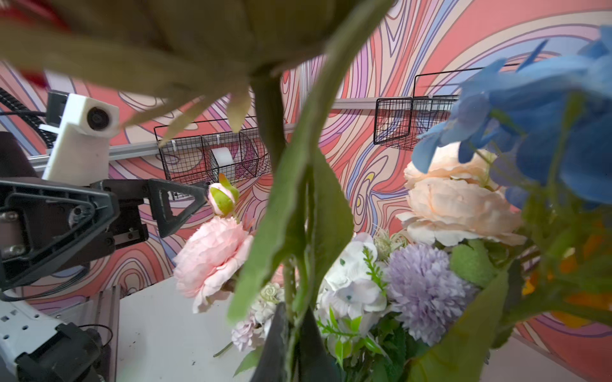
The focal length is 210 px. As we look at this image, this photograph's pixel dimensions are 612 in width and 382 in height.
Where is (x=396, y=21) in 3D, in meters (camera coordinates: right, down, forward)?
(0.271, -0.420, 0.567)

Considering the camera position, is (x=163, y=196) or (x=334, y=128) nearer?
(x=163, y=196)

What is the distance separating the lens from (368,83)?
669 mm

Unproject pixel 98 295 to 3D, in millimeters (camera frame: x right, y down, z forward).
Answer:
(-564, 286, 617)

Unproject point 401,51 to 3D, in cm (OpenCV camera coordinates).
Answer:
(28.8, -34.8, 57.2)

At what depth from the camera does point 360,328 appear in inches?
6.03

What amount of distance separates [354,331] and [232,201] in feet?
0.482

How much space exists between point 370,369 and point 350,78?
2.431 ft

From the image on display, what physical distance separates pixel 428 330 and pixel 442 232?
0.198 feet

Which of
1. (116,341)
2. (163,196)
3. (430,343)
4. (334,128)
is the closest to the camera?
(430,343)

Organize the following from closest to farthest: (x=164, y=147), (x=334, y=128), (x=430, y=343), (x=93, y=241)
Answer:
(x=430, y=343)
(x=93, y=241)
(x=164, y=147)
(x=334, y=128)

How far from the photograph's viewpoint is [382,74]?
62.8 cm

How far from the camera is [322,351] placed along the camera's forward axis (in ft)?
0.212

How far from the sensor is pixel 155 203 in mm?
248

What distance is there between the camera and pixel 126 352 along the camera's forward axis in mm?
466

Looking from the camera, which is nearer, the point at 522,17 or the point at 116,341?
the point at 522,17

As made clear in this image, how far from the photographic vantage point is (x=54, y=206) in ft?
0.518

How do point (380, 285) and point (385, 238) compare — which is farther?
point (385, 238)

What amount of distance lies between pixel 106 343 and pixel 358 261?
63.1cm

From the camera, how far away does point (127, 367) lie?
43.9cm

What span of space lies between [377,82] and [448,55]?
184 millimetres

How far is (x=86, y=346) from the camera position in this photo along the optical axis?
0.347 meters

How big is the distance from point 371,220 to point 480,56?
49.6cm
